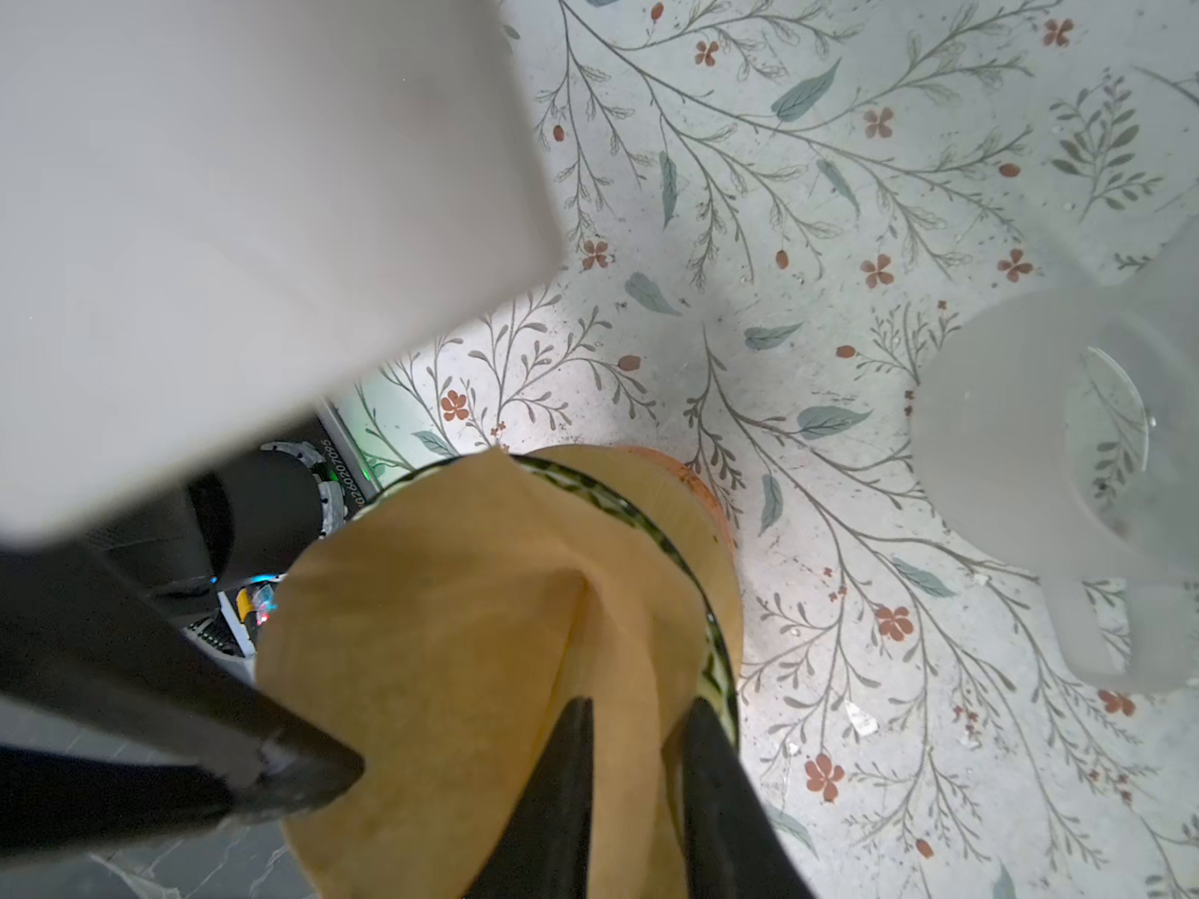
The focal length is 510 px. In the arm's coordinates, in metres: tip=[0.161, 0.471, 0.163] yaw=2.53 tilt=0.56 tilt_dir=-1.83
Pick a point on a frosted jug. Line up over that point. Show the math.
Frosted jug: at (1152, 435)
Spot straight below the gripper: (701, 567)
Offset right in the image ≈ 0.186 m
Offset up in the image ≈ 0.056 m
Image right, in the arm's axes = (cos(yaw), sin(yaw)) = (cos(2.53), sin(2.53)) = (-0.819, 0.574)
Image up, in the arm's axes = (-sin(yaw), cos(yaw)) = (-0.574, -0.819)
Move = offset right × image right + offset up × image up = 0.186 × (-0.819, 0.574) + 0.056 × (-0.574, -0.819) = (-0.184, 0.061) m
New position = tip + move = (0.161, 0.471) + (-0.184, 0.061) = (-0.023, 0.532) m
Length of the move = √((-0.184)² + 0.061²) = 0.194 m
Already lined up (within 0.02 m)? 0.194 ≥ 0.02, so no
